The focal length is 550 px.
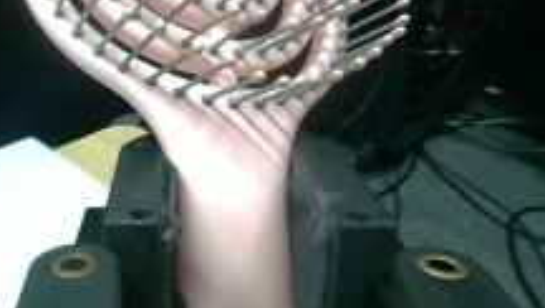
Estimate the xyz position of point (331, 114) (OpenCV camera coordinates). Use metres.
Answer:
(0.152, -0.106, 1.537)

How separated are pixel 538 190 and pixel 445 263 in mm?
1682

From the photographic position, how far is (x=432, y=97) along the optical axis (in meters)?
1.70

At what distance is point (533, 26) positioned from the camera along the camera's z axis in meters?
1.69

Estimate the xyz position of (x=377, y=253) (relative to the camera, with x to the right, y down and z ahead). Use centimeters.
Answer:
(1.4, 1.3, 7.8)

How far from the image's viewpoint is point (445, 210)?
1.51 m

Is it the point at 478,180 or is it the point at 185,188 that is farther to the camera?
the point at 478,180

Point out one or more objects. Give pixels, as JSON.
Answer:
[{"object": "pink hairbrush", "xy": [210, 1]}]

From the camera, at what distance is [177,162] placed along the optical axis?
3.51 inches

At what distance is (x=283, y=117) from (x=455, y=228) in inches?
56.60

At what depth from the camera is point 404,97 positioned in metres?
1.57

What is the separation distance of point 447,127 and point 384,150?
0.39 meters

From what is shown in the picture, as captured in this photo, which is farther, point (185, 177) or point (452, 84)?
point (452, 84)

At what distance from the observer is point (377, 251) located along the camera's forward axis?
0.08 m

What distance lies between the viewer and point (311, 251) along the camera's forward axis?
0.09 m

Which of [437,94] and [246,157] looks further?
[437,94]

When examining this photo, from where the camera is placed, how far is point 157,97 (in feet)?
0.28
